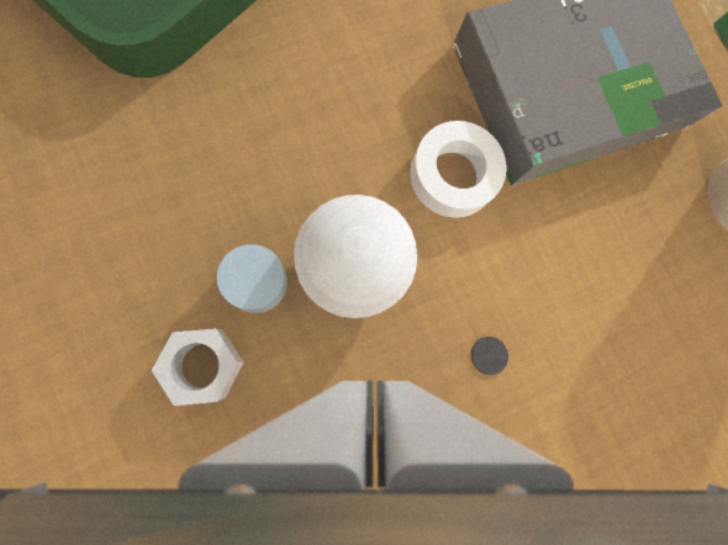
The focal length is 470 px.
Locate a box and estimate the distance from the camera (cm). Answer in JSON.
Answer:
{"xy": [583, 72], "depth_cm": 28.8}

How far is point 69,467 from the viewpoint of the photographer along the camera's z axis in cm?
25.5

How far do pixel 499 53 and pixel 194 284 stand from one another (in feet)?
0.760

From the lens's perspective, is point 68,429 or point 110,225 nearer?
point 68,429

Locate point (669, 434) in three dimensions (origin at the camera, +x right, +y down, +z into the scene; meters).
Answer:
(0.191, 0.101, 0.289)

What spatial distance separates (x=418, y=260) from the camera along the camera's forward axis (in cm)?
29.3

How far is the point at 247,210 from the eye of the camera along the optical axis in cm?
28.8

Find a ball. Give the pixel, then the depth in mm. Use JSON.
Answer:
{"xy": [355, 257], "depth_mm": 222}

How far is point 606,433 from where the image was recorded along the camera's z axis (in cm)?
28.6

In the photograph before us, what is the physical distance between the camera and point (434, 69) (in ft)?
1.038

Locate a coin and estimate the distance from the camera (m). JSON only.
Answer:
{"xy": [489, 355], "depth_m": 0.285}

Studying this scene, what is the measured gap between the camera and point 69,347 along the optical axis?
265 millimetres

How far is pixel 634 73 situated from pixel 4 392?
41.6 cm

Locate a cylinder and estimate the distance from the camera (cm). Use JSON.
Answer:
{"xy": [252, 279], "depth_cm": 25.7}

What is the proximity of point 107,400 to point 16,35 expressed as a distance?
0.232 meters

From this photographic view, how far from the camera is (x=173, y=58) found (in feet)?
0.951

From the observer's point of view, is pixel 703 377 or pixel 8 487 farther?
pixel 703 377

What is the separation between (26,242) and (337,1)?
248 mm

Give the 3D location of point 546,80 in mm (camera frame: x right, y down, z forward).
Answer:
(112, -118, 285)

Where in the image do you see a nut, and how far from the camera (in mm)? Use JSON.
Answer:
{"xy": [174, 361], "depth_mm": 255}

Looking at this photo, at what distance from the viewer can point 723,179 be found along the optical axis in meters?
0.306
